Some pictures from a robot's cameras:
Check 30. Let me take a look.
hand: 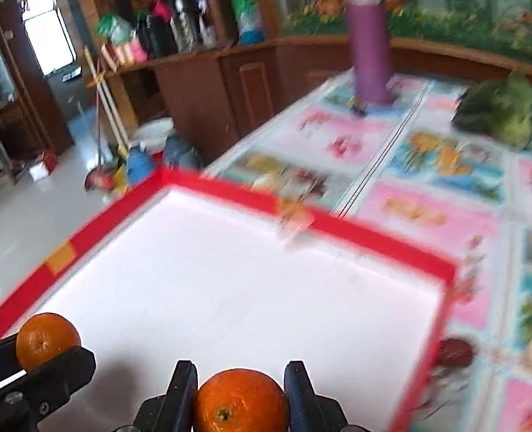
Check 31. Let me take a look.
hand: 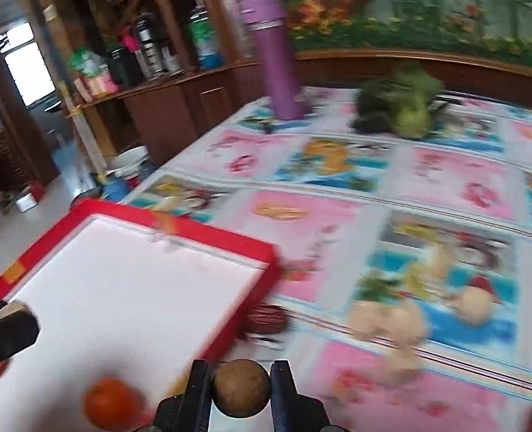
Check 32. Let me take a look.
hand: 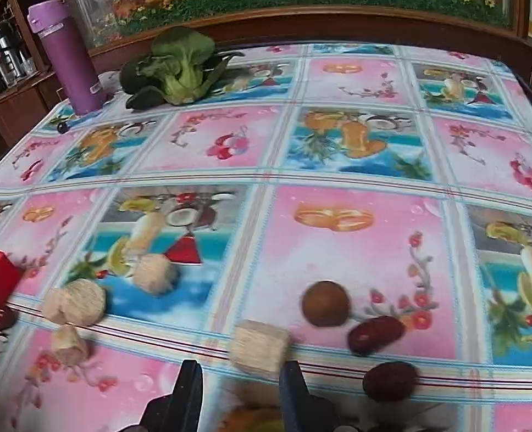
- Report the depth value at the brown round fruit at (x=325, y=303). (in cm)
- ~16.0cm.
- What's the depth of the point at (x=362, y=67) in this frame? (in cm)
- ~42.6cm.
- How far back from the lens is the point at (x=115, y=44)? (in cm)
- ~118.1cm.
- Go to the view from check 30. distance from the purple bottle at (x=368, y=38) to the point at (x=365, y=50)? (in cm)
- ~1.9cm.
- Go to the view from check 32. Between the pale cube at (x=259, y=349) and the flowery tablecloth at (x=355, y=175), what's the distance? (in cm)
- ~16.7cm.
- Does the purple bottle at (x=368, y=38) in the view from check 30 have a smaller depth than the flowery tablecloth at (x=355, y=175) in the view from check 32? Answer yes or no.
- No.
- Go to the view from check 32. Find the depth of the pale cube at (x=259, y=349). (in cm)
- ~14.2cm.
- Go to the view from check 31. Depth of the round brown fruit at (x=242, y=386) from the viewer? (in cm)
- ~10.1cm.
